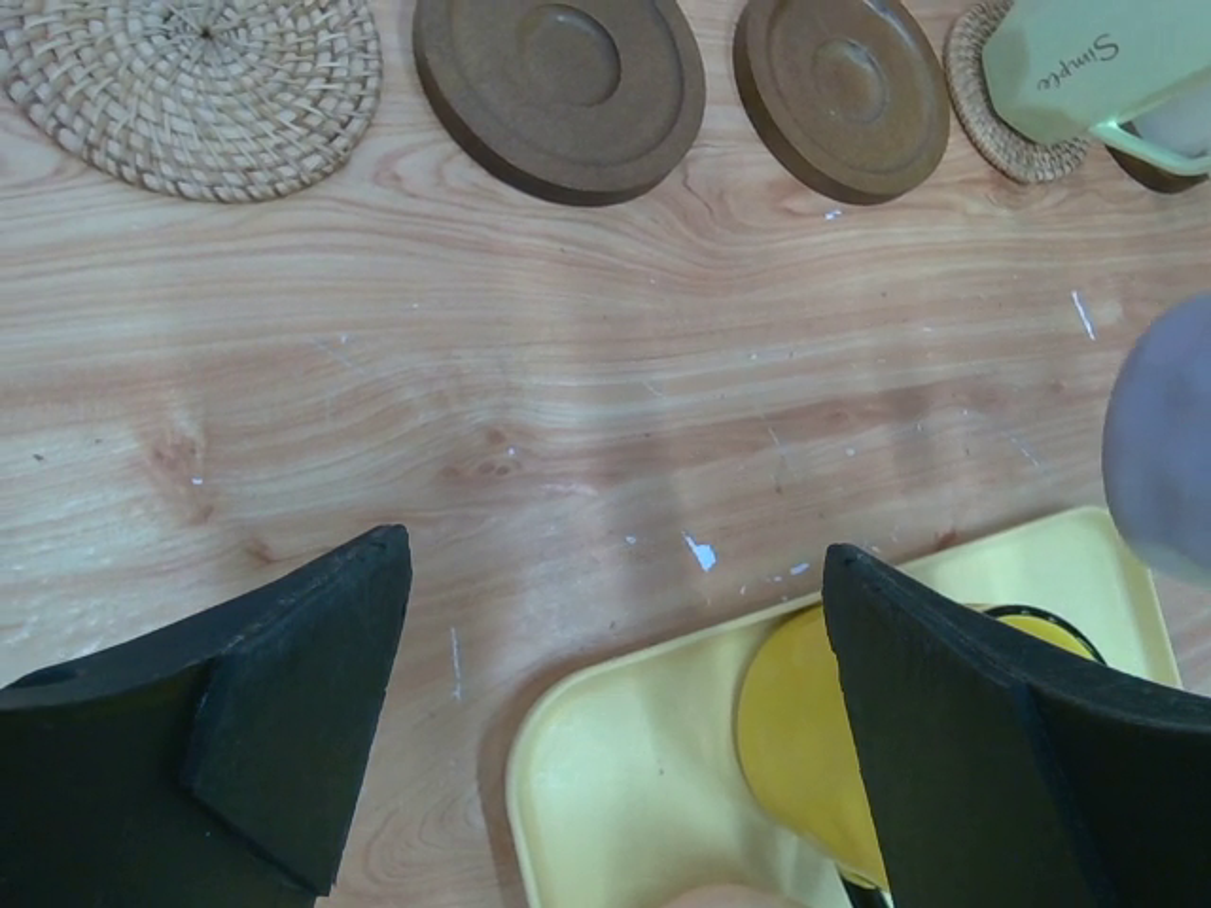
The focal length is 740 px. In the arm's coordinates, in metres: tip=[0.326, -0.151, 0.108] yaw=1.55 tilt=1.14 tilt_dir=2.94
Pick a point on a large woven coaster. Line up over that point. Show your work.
Large woven coaster: pixel (195, 99)
Where the gripper would land: (503, 580)
Offset right in the image ≈ -0.105 m
Offset up in the image ≈ 0.136 m
Image right, in the arm's axes = (cos(yaw), sin(yaw)) = (cos(1.55), sin(1.55)) = (0.021, 1.000)
Image up, in the arm's axes = (-sin(yaw), cos(yaw)) = (-1.000, 0.021)
Move = offset right × image right + offset up × image up = -0.105 × (0.021, 1.000) + 0.136 × (-1.000, 0.021) = (-0.138, -0.102) m
Target = tip + move = (0.326, -0.151) + (-0.138, -0.102) = (0.188, -0.253) m
Length of the move = √((-0.138)² + (-0.102)²) = 0.172 m
Lined up already (within 0.02 m)? 0.172 ≥ 0.02, so no
